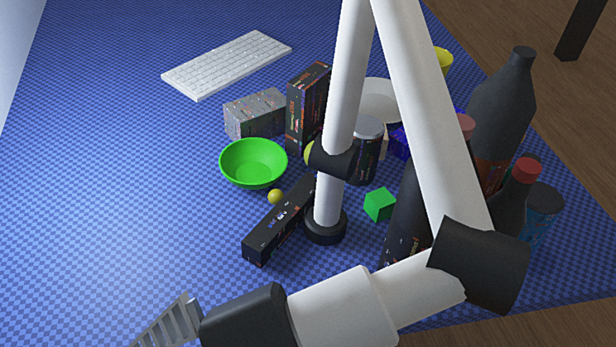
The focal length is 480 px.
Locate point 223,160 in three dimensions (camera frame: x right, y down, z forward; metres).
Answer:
(-0.155, -0.024, 0.868)

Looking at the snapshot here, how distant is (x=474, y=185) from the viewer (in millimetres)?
355

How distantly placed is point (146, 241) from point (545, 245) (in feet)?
2.145

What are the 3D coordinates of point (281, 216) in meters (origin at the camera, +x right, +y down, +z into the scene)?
(-0.042, 0.068, 0.763)

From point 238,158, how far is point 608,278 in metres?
0.641

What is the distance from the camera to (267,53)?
3.809ft

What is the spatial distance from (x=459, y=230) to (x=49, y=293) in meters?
0.617

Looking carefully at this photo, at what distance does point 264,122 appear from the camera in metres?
0.921

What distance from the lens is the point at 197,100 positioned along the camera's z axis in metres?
1.029

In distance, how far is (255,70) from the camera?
1.128 m

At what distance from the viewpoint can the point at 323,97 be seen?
0.890 metres

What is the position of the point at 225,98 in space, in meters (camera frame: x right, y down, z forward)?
(-0.182, -0.165, 1.050)

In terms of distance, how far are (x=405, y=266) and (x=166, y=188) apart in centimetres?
60.7

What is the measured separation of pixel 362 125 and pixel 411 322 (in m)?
0.515

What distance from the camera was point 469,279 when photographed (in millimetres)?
323

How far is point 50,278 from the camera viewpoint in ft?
2.320

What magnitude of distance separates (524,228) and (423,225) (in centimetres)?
23.4

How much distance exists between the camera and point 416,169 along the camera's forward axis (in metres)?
0.383
